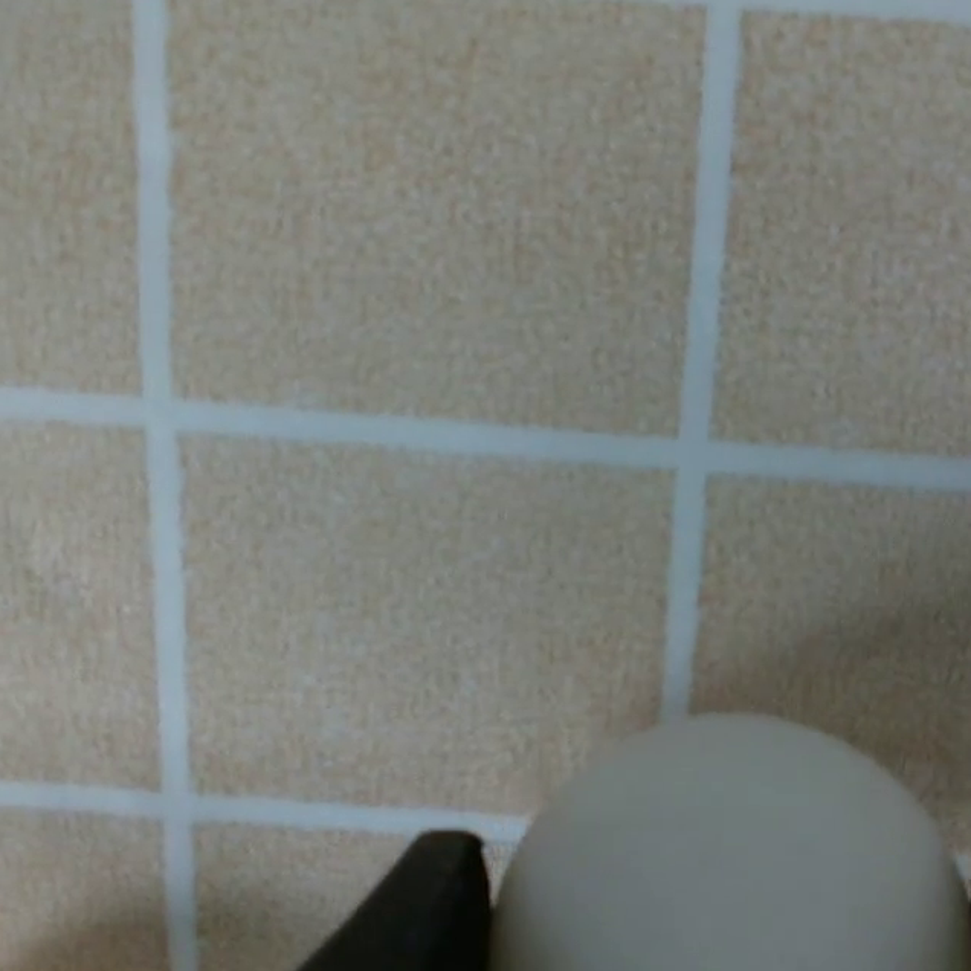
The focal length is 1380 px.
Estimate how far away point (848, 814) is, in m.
0.104
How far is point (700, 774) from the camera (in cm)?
10.6
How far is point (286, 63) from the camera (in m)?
0.116
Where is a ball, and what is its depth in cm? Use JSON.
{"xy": [735, 948], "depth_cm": 9.6}
